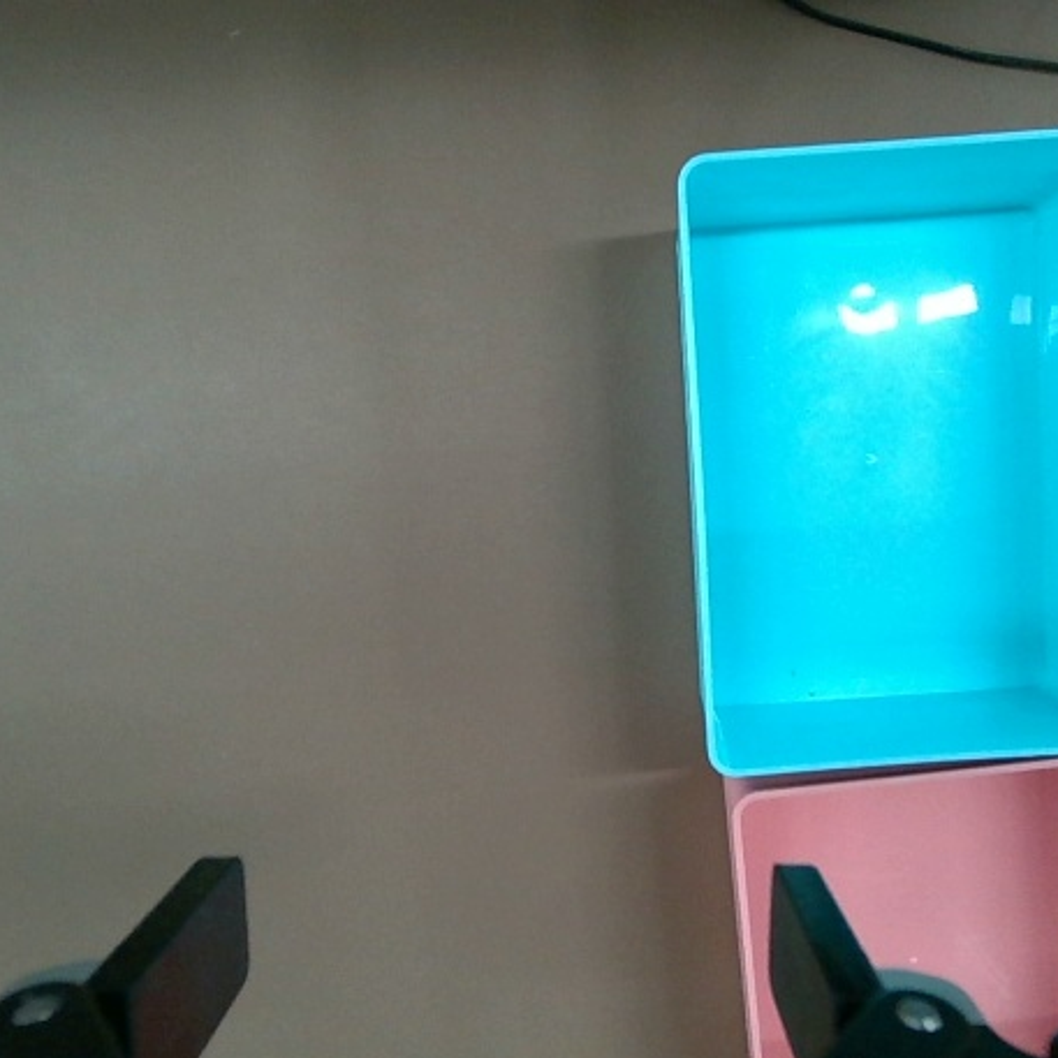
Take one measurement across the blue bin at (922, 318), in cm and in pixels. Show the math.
Actual size ≈ 32.0 cm
Edges: (916, 143), (948, 760)
Size in pixels = √((948 - 916)² + (760 - 143)²) = 618 px
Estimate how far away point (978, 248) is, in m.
0.54
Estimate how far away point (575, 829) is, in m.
0.58
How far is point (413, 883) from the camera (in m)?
0.58
